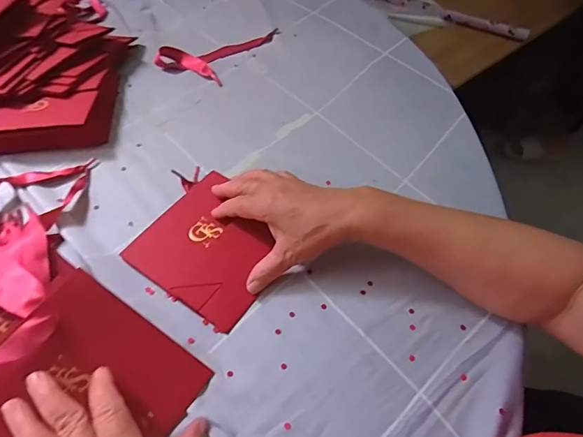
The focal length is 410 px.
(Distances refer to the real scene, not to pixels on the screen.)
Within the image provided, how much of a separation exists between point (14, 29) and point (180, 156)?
10.92 inches

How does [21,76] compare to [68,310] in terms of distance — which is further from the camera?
[21,76]

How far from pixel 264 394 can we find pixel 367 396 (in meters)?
0.09

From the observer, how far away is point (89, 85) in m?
0.55

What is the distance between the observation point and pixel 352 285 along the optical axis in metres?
0.40

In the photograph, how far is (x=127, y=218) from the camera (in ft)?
1.52

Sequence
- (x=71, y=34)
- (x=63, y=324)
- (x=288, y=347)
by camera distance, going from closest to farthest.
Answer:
(x=63, y=324)
(x=288, y=347)
(x=71, y=34)

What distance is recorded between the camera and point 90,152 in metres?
0.52

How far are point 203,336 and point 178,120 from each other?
300 millimetres

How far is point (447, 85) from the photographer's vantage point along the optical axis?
58.0cm

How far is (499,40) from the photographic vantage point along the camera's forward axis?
1254 millimetres

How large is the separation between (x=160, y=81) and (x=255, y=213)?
1.048ft

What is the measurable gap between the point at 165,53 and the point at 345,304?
454 millimetres

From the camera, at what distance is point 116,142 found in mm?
533

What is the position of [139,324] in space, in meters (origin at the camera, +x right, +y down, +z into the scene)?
(-0.125, 0.088, 0.351)

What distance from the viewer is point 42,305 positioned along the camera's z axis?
0.32 metres

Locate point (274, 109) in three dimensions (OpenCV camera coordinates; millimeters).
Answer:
(-22, -148, 563)

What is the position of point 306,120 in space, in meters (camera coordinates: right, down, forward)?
(0.020, -0.129, 0.543)

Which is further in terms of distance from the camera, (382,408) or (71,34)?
(71,34)

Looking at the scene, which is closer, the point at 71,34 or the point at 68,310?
the point at 68,310

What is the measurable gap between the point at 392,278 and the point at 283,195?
5.25 inches

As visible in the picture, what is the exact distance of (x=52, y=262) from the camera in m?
0.37

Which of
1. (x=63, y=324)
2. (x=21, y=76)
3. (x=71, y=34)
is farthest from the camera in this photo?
(x=71, y=34)
